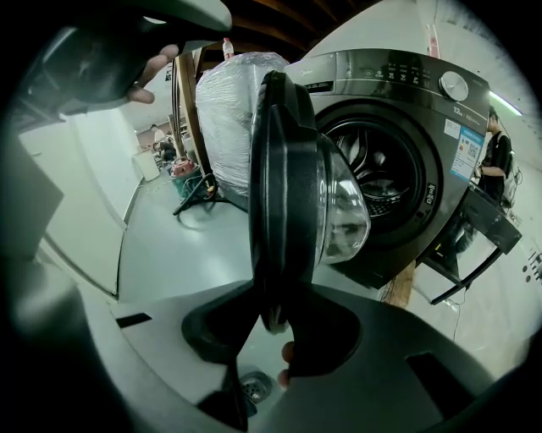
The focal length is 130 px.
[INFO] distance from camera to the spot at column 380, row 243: 379 mm
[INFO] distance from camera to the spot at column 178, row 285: 615 mm
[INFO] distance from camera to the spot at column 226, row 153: 773 mm
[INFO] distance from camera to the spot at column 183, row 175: 1019 mm
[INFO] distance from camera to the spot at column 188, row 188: 985 mm
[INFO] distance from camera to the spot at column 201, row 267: 705 mm
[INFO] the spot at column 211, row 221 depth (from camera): 1007 mm
